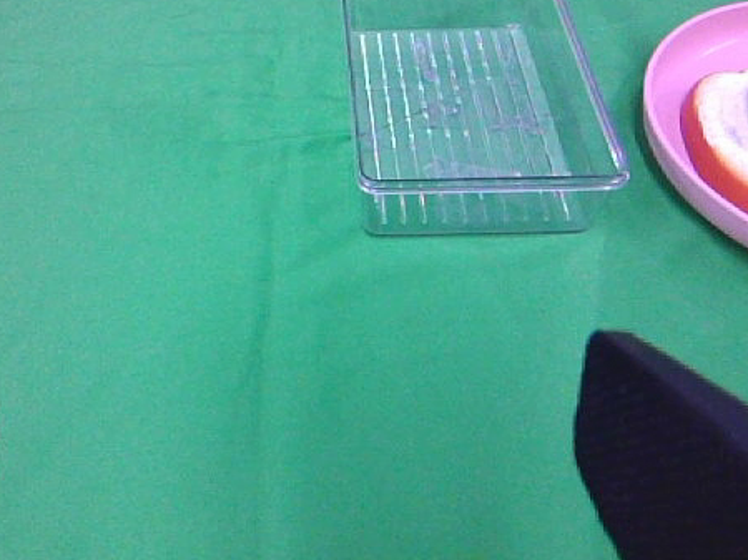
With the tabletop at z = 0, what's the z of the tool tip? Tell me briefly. The drop is 24.5 cm.
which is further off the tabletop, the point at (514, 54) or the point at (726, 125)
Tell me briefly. It's the point at (726, 125).
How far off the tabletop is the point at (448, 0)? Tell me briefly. Its height is 2.1 cm.
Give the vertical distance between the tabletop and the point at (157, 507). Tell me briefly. Its height is 0.0 cm.
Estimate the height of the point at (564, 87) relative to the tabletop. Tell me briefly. Its height is 2.5 cm.
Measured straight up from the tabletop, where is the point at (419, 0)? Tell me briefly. It's 2.1 cm up.
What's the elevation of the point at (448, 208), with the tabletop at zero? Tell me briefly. Its height is 2.0 cm.
